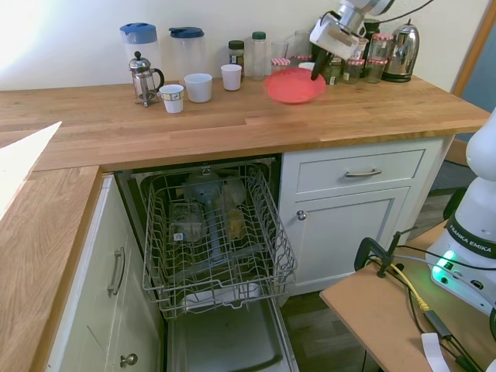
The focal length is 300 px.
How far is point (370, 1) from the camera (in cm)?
76.7
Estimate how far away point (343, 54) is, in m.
0.97
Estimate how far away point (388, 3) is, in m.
0.77
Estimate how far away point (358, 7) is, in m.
0.80
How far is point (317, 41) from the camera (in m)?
0.87
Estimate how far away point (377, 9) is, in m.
0.78
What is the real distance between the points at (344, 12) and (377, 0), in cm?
11.4
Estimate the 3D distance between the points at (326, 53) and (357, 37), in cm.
11.3
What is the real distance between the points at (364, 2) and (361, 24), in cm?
12.9
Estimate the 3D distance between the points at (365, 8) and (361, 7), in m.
0.01
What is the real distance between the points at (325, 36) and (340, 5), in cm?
9.4
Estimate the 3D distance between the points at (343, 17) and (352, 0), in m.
0.09
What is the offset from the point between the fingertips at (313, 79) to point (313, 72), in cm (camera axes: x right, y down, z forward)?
-0.3, -1.8, -1.4
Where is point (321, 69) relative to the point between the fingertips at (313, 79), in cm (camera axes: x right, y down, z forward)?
1.9, -2.3, -2.8
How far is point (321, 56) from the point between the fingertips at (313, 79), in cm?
7.6
